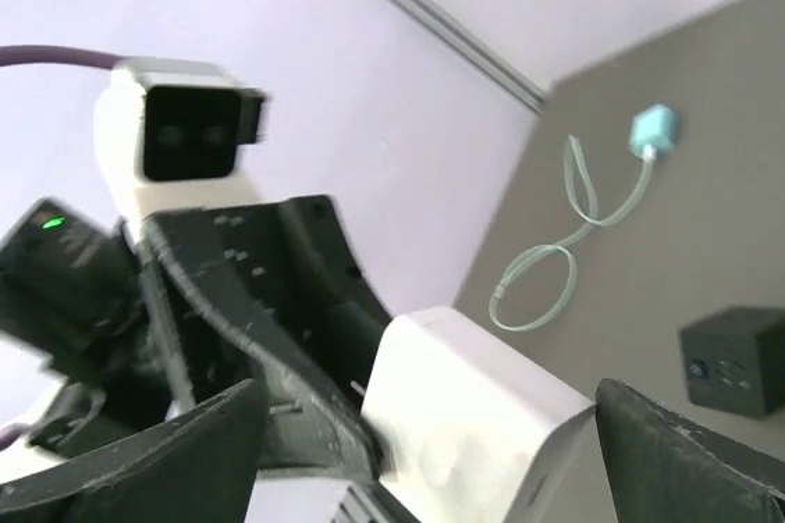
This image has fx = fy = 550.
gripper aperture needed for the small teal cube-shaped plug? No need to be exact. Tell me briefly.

Roughly 48 millimetres.

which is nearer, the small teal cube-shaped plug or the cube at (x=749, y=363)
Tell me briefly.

The cube is nearer.

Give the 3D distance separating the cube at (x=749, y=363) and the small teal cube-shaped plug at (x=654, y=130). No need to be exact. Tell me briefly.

Around 349 millimetres, point to point.

